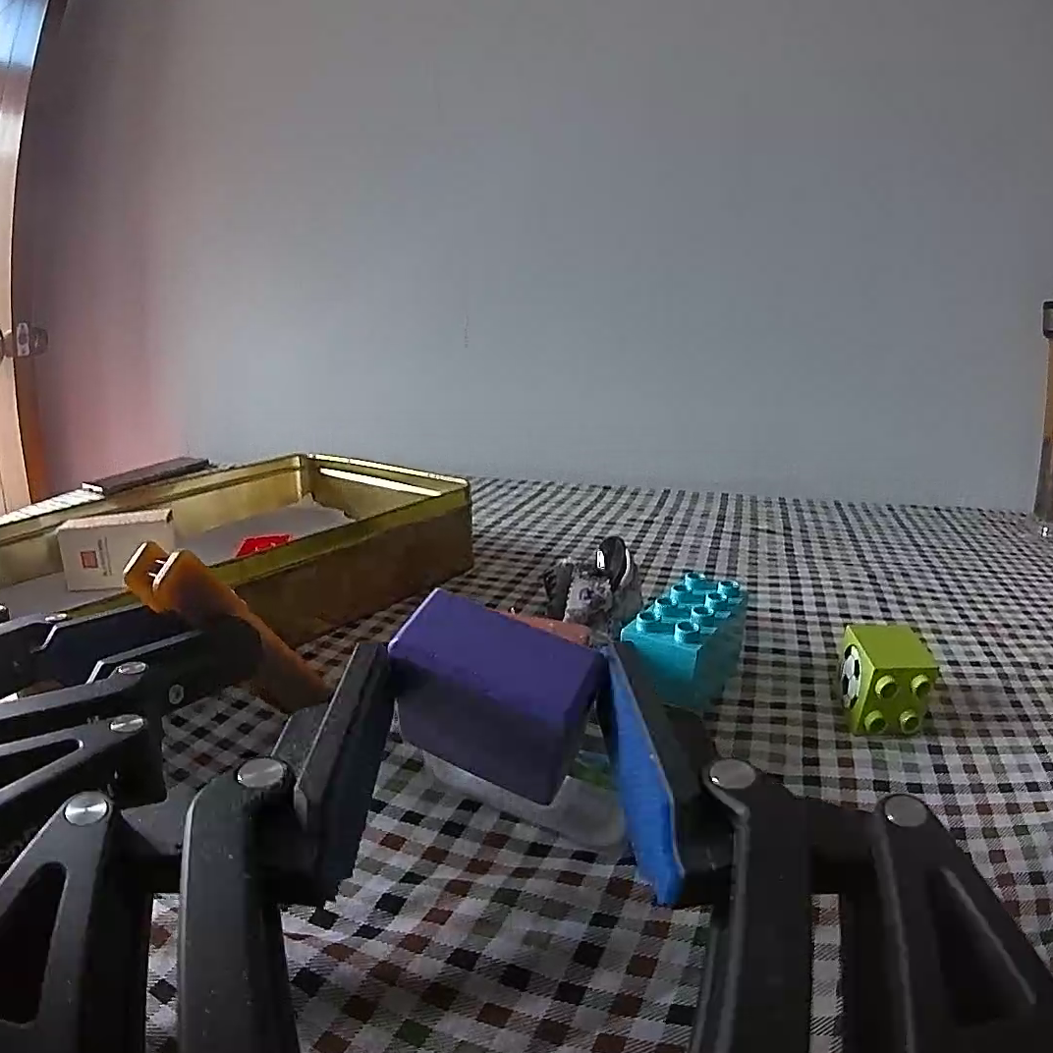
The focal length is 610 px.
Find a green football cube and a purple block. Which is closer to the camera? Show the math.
Green football cube: at (885, 669), depth ≈ 17.9 cm
Purple block: at (492, 695), depth ≈ 10.2 cm
Compare the depths: 10.2 < 17.9
Answer: purple block
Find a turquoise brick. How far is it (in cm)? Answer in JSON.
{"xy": [689, 630], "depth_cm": 20.0}
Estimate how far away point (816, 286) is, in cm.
46.8
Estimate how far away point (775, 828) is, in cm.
6.1
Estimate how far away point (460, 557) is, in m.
0.363
